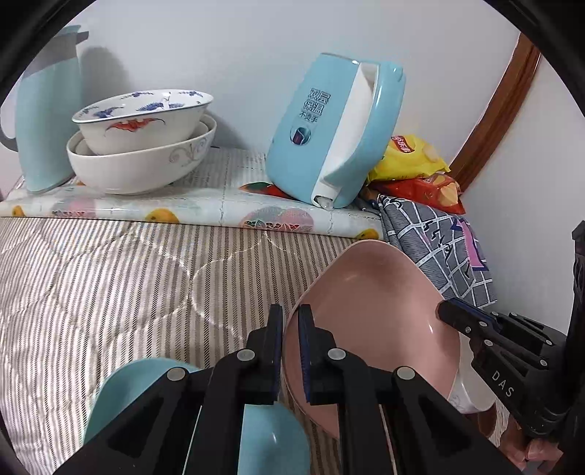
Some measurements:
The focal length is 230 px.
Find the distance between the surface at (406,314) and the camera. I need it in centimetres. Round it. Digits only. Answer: 16
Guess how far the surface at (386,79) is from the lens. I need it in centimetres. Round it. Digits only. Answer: 14
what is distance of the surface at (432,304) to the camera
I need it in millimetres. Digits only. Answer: 158
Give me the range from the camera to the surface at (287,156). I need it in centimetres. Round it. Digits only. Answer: 26
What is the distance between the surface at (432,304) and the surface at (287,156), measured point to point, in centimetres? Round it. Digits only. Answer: 23
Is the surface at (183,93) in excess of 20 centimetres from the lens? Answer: Yes
